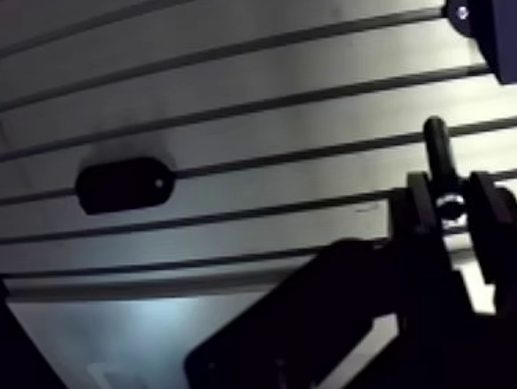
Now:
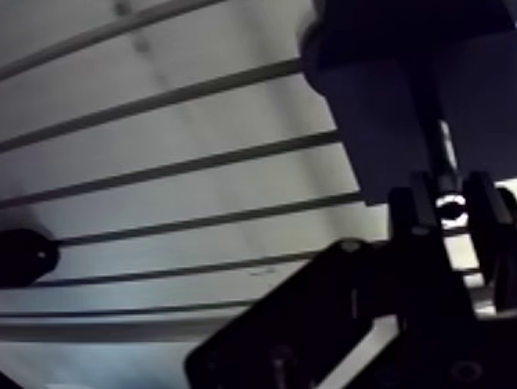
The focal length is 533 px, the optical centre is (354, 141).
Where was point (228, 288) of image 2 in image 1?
[330, 228]
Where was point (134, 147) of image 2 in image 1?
[296, 70]
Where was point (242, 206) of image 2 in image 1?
[370, 135]
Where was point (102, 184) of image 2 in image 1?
[250, 109]
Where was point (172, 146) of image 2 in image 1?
[329, 71]
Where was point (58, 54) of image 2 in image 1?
out of view
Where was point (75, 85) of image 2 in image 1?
[263, 9]
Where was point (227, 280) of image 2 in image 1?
[332, 218]
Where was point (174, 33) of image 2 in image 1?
out of view
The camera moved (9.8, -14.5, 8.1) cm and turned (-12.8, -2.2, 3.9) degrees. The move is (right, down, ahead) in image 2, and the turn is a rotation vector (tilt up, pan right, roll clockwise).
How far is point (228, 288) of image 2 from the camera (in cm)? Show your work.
Match in image 1: (330, 228)
Lens distortion: too large to triangulate
Depth by eye ≈ 40.2 cm
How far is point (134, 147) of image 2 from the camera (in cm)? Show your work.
Match in image 1: (296, 70)
Lens distortion: too large to triangulate
Depth by eye ≈ 30.7 cm
